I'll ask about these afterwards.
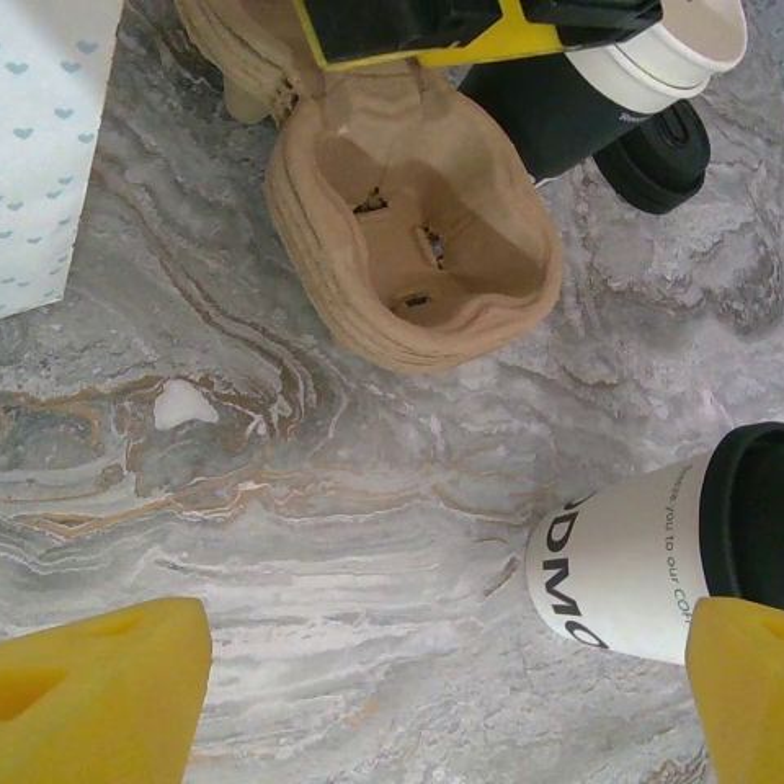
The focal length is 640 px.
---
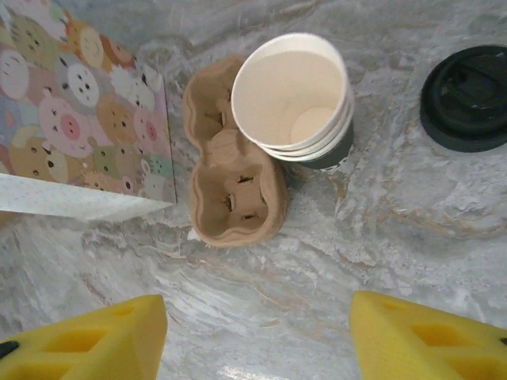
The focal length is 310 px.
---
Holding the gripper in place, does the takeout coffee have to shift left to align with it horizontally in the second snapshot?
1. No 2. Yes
2.
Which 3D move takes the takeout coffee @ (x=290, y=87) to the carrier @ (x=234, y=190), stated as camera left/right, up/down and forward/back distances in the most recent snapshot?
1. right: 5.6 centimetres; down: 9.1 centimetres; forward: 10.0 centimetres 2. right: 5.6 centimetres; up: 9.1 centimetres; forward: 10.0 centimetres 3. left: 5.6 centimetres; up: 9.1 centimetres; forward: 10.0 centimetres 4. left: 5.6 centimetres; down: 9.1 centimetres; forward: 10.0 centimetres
4.
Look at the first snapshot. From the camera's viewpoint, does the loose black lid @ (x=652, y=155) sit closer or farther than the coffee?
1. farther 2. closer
1.
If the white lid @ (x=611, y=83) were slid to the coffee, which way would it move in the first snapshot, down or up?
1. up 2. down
2.
